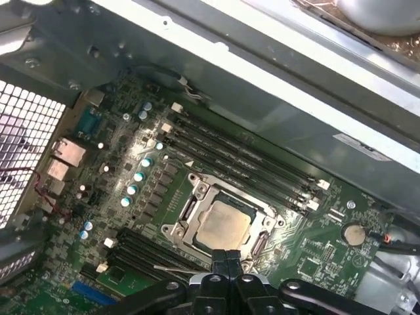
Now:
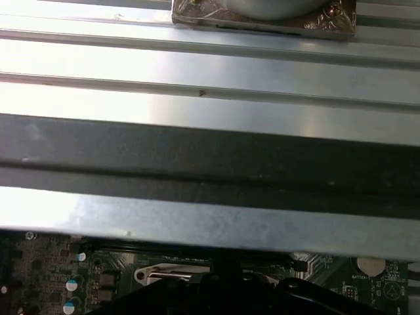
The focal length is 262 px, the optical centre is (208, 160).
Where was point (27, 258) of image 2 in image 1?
[118, 131]
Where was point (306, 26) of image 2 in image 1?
[391, 46]
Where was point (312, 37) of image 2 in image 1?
[390, 57]
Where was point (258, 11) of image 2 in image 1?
[360, 18]
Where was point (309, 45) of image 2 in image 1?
[385, 63]
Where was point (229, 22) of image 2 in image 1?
[332, 17]
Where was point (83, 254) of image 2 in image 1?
[161, 145]
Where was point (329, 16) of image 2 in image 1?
[414, 45]
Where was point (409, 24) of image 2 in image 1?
out of view
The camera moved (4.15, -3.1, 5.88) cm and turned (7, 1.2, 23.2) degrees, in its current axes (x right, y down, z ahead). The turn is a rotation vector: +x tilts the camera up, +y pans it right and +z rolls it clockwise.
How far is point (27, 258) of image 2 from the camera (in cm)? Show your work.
In image 1: (118, 131)
Lens distortion: small
Corrected for the turn = (118, 131) rotated by (-7, -1.2, -23.2) degrees = (114, 201)
Disparity in x = 114 - 27 = 87 px
Pixels from centre = 114 - 208 = -94 px
Depth = (focal length * move right - pixels from centre * move ahead) / disparity = (262 * 4.15 - (-94) * 5.88) / 87 = (1087.3 - (-552.72)) / 87 = 1640.02 / 87 = 18.9 cm
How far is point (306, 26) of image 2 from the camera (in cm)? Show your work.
In image 1: (391, 46)
Lens distortion: small
Corrected for the turn = (391, 46) rotated by (-7, -1.2, -23.2) degrees = (324, 26)
Disparity in x = 324 - 306 = 18 px
Pixels from centre = 324 - 208 = 116 px
Depth = (focal length * move right - pixels from centre * move ahead) / disparity = (262 * 4.15 - 116 * 5.88) / 18 = (1087.3 - 682.08) / 18 = 405.22 / 18 = 22.5 cm
